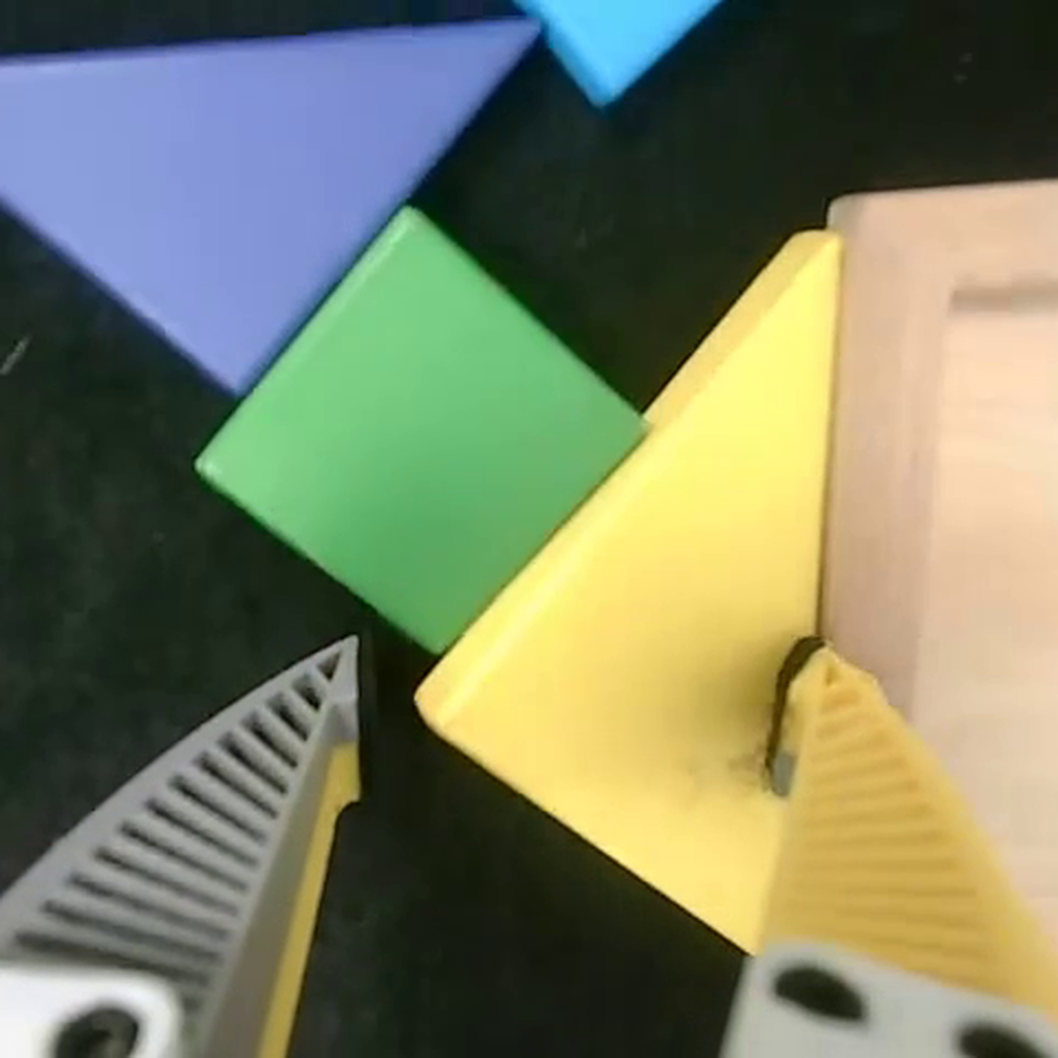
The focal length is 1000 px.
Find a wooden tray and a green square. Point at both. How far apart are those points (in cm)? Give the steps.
Wooden tray: at (871, 441), depth ≈ 10.8 cm
Green square: at (415, 430), depth ≈ 10.2 cm
Offset across the image ≈ 4.9 cm
Depth offset = 10.8 − 10.2 = 0.6 cm
Straight-line distance = √(offset across the image² + depth offset²) = √(4.9² + 0.6²) = 4.9 cm
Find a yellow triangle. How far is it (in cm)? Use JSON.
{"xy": [691, 598], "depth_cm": 11.1}
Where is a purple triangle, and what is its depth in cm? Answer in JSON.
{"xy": [230, 166], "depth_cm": 9.7}
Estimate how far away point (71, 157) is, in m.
0.10
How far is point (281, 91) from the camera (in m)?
0.10
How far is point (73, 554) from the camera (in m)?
0.12
